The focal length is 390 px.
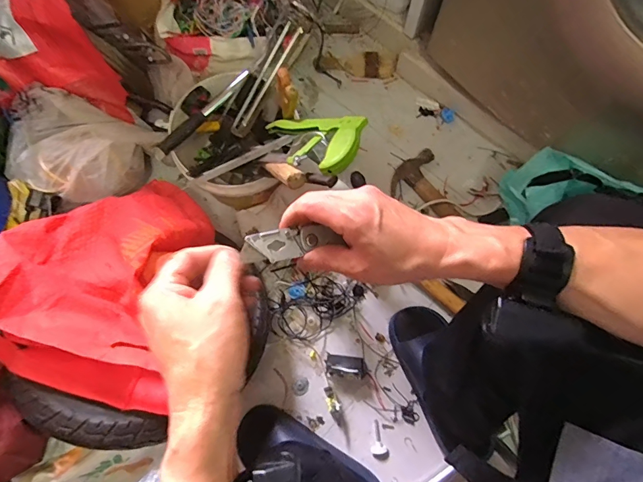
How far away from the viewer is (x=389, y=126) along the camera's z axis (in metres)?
0.878

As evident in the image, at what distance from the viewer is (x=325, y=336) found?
2.490 ft

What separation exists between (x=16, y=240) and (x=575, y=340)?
0.673 m

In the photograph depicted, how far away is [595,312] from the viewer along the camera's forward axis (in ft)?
1.037

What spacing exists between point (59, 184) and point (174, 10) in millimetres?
397

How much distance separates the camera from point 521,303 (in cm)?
32.0

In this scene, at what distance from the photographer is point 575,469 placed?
1.200ft

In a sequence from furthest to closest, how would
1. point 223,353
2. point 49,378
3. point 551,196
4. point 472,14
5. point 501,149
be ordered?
point 501,149
point 551,196
point 472,14
point 49,378
point 223,353

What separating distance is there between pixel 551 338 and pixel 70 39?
0.799 m

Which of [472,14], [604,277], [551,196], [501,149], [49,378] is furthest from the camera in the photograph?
[501,149]

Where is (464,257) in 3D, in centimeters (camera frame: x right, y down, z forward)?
(11.4, 1.3, 31.7)

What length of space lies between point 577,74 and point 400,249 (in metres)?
0.466

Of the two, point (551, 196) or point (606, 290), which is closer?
point (606, 290)

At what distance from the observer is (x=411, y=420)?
0.726 meters

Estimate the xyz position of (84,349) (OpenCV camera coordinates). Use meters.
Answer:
(-0.294, 0.134, 0.488)

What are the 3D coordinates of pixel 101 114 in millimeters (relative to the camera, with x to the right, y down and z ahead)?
(-416, -239, 738)

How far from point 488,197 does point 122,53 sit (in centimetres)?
75.8

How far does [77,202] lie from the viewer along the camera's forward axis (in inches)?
27.39

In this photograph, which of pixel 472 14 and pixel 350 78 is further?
pixel 350 78

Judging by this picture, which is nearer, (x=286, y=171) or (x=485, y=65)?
(x=286, y=171)

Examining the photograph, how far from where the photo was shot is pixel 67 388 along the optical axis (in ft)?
1.668

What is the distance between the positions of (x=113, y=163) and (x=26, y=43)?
0.235 meters

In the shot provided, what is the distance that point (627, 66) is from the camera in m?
0.512
